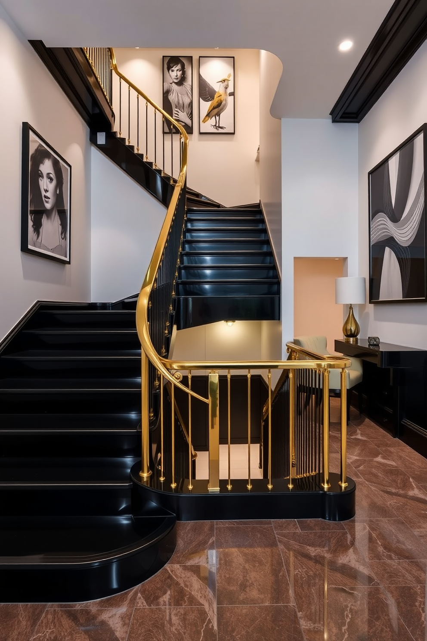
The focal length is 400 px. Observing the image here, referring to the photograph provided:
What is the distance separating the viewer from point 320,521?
8.13 feet

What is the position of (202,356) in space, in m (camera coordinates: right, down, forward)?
(-0.22, 0.70, 7.80)

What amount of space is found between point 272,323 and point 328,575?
4345 millimetres

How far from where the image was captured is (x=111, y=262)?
6.15 m

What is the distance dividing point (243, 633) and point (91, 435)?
5.13ft

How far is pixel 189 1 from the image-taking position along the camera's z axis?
3.27 m

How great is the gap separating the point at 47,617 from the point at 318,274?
23.4ft

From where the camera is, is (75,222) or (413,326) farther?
(75,222)

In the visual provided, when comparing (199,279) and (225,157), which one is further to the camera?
(225,157)

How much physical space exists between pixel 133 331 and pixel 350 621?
2.84 m

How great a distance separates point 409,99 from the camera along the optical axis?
3.98 meters

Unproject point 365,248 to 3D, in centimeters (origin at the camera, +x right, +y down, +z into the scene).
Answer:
(199, -94, 518)

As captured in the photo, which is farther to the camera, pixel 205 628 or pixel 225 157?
pixel 225 157

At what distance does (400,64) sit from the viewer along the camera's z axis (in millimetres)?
4070

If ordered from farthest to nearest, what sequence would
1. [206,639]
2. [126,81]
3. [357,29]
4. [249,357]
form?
[249,357] → [126,81] → [357,29] → [206,639]

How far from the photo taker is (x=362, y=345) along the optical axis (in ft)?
14.4

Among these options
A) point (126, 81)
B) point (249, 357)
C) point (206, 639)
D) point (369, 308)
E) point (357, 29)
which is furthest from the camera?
point (249, 357)

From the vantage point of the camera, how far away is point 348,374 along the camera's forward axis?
4.62 meters

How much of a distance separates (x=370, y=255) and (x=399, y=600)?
3933mm

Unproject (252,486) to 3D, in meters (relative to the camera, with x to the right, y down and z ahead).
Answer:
(0.25, 1.07, 2.57)

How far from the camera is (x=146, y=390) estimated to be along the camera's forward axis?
8.42 ft

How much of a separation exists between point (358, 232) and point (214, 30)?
119 inches

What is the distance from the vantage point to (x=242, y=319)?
5.07 meters
